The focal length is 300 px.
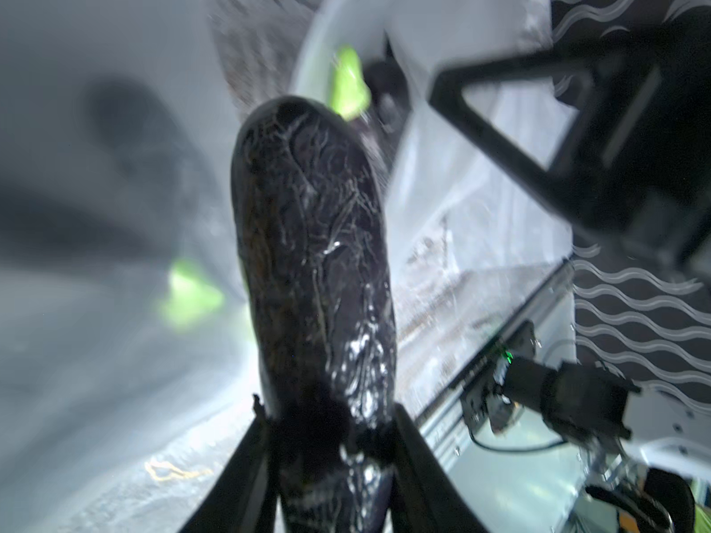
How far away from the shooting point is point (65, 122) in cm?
13.9

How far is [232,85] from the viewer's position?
187mm

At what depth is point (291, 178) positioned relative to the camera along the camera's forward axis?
0.07m

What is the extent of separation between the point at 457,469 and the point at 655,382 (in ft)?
1.49

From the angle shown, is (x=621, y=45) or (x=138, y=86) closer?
(x=621, y=45)

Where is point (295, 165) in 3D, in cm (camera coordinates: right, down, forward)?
(-1.5, -2.4, 7.3)

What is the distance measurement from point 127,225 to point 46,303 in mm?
53

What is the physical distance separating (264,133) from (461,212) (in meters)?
0.33

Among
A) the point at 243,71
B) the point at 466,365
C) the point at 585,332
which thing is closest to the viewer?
the point at 243,71

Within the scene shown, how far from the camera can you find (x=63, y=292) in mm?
149

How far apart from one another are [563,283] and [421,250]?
43.1cm

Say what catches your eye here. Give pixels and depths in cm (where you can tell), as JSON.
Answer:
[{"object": "eggplant", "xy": [312, 239], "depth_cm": 7.6}, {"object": "translucent zip-top bag", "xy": [437, 184]}]

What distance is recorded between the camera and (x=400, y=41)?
0.891 ft

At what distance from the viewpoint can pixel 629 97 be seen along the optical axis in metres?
0.11

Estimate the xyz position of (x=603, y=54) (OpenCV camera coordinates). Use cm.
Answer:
(9.2, -7.4, 11.4)

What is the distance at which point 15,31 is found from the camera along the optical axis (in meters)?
0.12

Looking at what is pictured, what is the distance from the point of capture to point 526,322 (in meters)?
0.51

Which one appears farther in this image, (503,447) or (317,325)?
(503,447)
